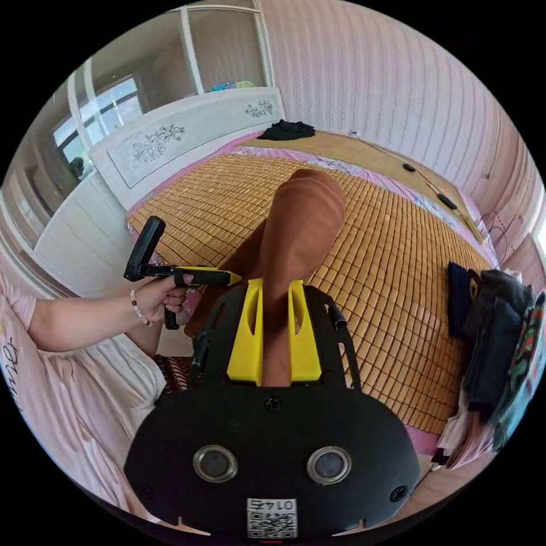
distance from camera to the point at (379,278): 33.7 cm
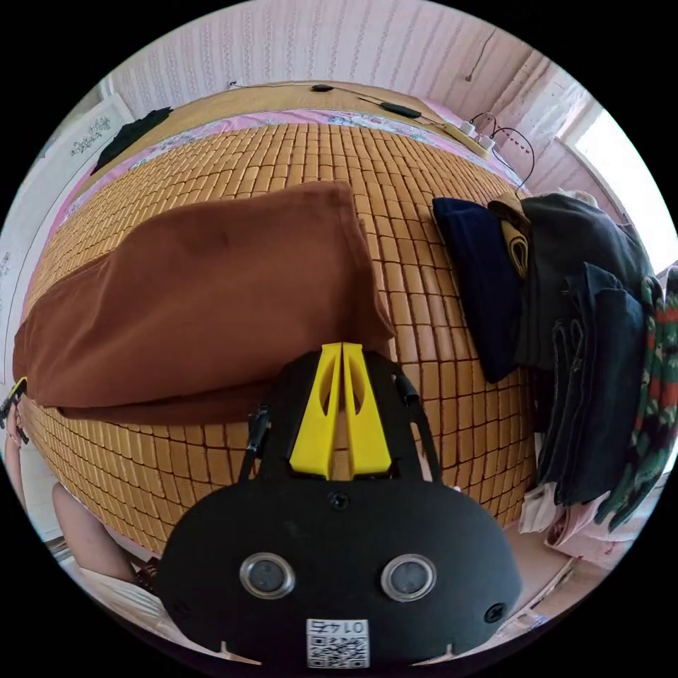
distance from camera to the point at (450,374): 18.3 cm
